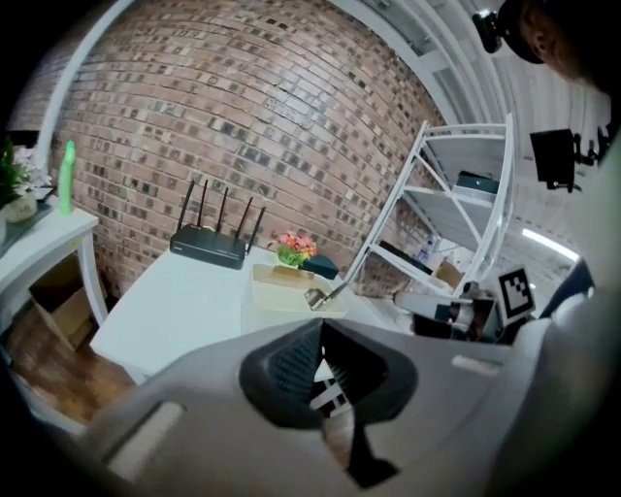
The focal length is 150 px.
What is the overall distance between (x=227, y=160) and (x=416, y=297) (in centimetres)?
73.3

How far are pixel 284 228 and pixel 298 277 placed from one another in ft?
1.328

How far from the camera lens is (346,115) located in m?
0.580

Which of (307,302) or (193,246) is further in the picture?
(193,246)

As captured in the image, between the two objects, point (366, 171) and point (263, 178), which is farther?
point (366, 171)

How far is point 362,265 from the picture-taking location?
99.9 centimetres

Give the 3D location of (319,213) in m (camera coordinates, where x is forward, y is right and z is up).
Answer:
(0.740, 0.019, 0.172)

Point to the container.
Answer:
(267, 291)

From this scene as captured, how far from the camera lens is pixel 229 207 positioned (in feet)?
1.893

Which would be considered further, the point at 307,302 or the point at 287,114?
the point at 287,114

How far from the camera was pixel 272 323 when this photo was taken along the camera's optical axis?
0.227 metres

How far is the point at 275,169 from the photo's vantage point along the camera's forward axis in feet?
1.925

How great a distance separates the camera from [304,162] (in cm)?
61.7

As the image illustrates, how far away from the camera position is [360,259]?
35.04 inches

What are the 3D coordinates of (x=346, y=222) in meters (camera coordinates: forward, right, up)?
(0.822, 0.176, 0.136)

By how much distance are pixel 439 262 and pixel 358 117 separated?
67.61 inches

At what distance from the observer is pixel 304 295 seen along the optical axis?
1.052 feet

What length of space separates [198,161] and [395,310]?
1.606 m
